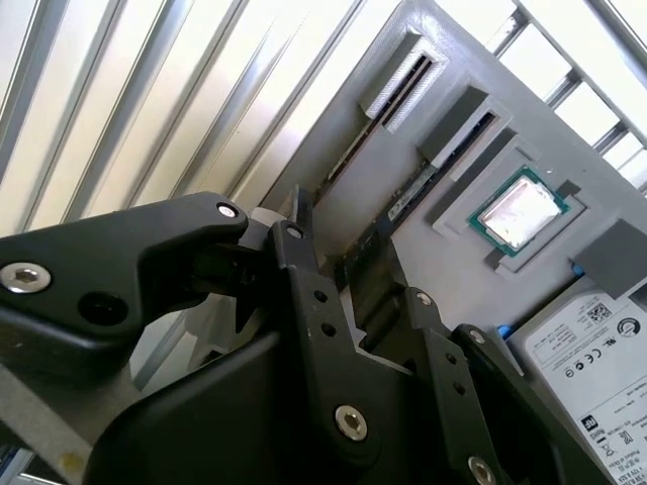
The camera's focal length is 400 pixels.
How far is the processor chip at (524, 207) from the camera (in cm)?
18.7
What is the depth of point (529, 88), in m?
0.183
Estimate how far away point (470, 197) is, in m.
0.194
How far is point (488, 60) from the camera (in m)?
0.172
